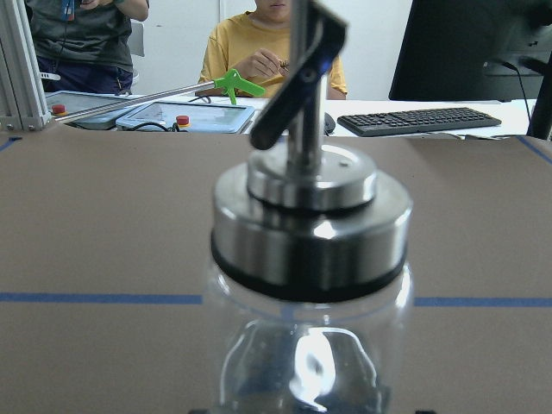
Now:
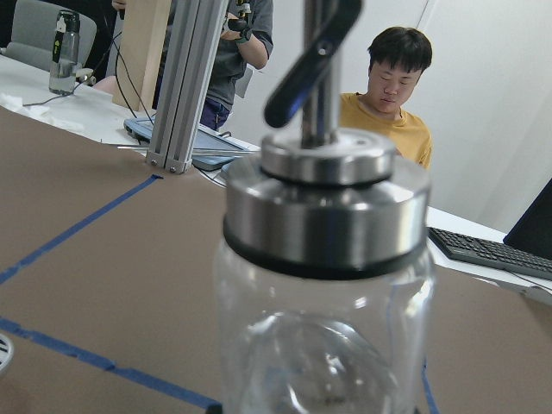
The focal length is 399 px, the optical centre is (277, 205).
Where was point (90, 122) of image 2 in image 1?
out of view
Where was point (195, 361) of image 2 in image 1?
[31, 270]
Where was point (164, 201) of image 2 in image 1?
[21, 157]
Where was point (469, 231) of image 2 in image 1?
[382, 109]
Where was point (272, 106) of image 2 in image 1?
moved
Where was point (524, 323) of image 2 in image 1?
[404, 159]
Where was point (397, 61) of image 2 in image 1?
out of view
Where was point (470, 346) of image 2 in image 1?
hidden
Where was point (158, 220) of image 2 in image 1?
[11, 173]
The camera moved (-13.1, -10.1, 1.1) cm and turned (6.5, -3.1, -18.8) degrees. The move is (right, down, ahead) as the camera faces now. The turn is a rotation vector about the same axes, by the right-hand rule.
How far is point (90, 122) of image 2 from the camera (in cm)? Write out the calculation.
Match in image 1: out of view, so can't triangulate
Depth by eye ≈ 104.1 cm
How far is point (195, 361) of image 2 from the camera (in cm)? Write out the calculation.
Match in image 1: (31, 270)
Lens distortion: small
Corrected for the turn = (31, 270) rotated by (-6.5, 3.1, 18.8) degrees = (42, 235)
Disparity in x = 42 - 195 = -153 px
Pixels from centre = 42 - 277 = -235 px
Depth = (focal length · move right - pixels from centre · move ahead) / disparity = (399 · (-13.1) - (-235) · 1.1) / (-153) = (-5226.9 - (-258.5)) / (-153) = -4968.4 / (-153) = 32.5 cm
